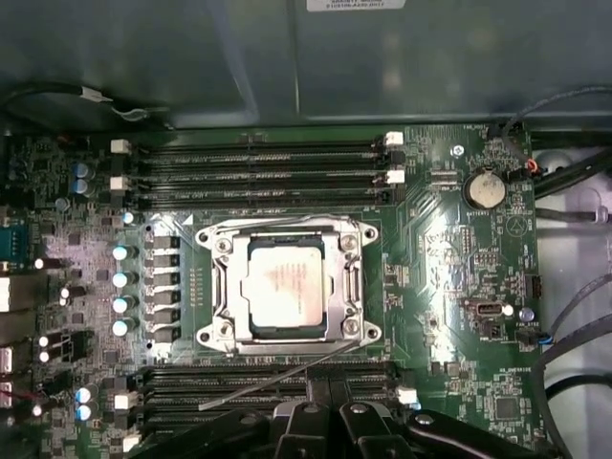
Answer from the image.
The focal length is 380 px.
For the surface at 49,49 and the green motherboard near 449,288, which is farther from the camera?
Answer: Looks like the green motherboard near 449,288.
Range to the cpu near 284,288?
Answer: Roughly 20.6 cm from the viewpoint.
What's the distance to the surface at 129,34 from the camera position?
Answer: Looks like 13.2 cm.
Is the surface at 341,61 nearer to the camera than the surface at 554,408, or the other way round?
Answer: Closer: the surface at 341,61
